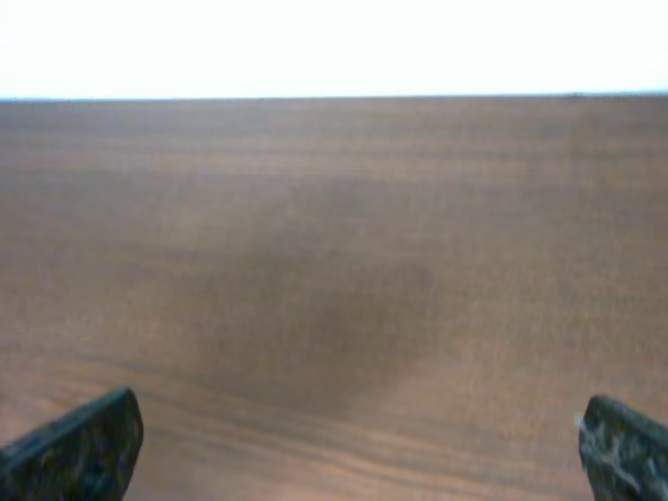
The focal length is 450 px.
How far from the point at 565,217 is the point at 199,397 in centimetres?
33.4

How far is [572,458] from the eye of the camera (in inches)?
10.47

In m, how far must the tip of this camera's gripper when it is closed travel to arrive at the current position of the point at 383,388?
0.23

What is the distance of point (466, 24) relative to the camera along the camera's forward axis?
459 mm

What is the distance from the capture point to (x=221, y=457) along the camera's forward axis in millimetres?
313

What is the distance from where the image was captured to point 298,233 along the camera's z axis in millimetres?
431

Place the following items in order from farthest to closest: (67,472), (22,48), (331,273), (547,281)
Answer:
(22,48) → (331,273) → (547,281) → (67,472)

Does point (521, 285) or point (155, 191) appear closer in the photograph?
point (521, 285)

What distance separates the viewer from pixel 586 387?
11.42 inches

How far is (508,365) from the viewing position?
310 mm

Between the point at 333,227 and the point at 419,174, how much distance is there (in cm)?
10.5

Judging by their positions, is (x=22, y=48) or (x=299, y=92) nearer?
(x=299, y=92)

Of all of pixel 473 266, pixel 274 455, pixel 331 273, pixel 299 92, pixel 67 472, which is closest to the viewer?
pixel 67 472

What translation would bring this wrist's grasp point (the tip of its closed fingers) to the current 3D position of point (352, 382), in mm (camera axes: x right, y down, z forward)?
(8, 61, 233)

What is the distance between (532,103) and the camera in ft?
1.59

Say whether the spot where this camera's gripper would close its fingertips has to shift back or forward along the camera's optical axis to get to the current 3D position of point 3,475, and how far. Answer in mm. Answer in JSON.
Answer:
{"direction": "back", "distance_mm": 32}

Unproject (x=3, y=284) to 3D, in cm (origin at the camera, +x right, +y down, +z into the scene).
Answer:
(-32.5, 3.4, 46.6)

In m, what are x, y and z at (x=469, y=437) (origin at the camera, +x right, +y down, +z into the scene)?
(0.088, 0.121, 0.287)

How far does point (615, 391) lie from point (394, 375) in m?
0.15

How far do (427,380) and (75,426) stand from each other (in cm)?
27.0

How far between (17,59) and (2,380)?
0.50 meters

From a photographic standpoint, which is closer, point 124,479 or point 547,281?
point 124,479

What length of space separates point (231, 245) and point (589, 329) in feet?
1.03

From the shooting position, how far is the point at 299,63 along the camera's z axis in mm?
550

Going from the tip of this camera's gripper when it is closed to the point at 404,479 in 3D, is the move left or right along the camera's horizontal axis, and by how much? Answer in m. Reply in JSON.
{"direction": "right", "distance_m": 0.038}

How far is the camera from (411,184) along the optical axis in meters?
0.44

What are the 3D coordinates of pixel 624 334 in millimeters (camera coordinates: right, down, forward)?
(207, 60, 306)
